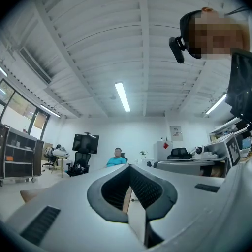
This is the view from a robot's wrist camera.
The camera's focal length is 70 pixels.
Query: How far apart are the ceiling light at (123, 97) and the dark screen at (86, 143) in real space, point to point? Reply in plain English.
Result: Roughly 2.67 metres in a straight line.
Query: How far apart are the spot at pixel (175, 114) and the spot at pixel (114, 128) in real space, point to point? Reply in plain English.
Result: Roughly 2.95 metres in a straight line.
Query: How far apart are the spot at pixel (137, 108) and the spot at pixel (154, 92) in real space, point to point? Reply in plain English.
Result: Roughly 1.01 metres in a straight line.
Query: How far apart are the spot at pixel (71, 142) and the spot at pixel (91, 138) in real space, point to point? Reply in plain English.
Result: Roughly 1.19 metres in a straight line.
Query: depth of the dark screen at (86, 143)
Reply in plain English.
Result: About 3.27 metres.
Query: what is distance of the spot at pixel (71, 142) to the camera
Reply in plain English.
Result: Looks like 3.35 metres.
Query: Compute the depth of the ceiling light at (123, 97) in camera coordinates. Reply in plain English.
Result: Approximately 2.24 metres.
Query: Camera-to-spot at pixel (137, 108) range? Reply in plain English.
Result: Its depth is about 3.02 metres.
